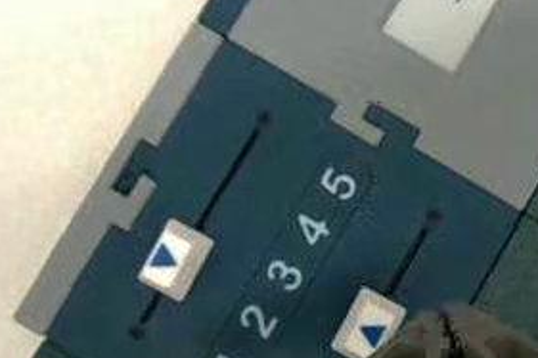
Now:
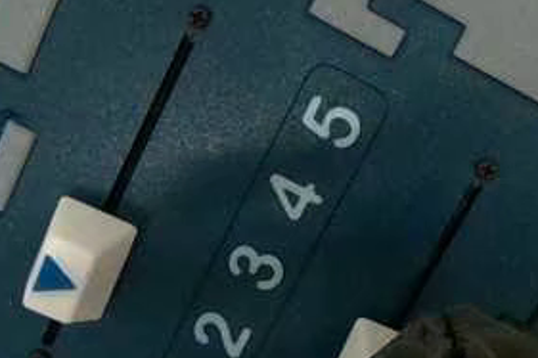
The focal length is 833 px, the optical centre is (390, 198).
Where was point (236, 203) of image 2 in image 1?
[275, 232]
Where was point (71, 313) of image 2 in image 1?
[168, 287]
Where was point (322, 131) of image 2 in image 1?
[332, 188]
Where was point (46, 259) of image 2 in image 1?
[161, 246]
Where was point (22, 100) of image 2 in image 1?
[152, 163]
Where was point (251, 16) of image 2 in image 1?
[295, 119]
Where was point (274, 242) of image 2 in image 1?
[297, 258]
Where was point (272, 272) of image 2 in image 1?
[295, 278]
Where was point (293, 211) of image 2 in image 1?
[311, 239]
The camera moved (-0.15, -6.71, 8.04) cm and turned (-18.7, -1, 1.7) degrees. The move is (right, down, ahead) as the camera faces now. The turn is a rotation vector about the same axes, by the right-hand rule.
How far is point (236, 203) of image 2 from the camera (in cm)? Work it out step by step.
Match in image 1: (275, 232)
Lens distortion: small
With the camera's turn undone = (275, 232) rotated by (18.7, 1, -1.7) degrees = (282, -43)
Disparity in y = -43 − 203 = -246 px
Pixels from centre = -43 − 198 = -241 px
Depth = (focal length × move down − pixels from centre × move ahead) / disparity = (833 × (-6.71) − (-241) × 8.04) / (-246) = (-5589.43 − (-1937.64)) / (-246) = -3651.79 / (-246) = 14.8 cm
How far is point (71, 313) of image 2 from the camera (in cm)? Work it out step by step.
Match in image 1: (168, 287)
Lens distortion: small
With the camera's turn undone = (168, 287) rotated by (18.7, 1, -1.7) degrees = (179, 19)
Disparity in y = 19 − 313 = -294 px
Pixels from centre = 19 − 198 = -179 px
Depth = (focal length × move down − pixels from centre × move ahead) / disparity = (833 × (-6.71) − (-179) × 8.04) / (-294) = (-5589.43 − (-1439.16)) / (-294) = -4150.27 / (-294) = 14.1 cm
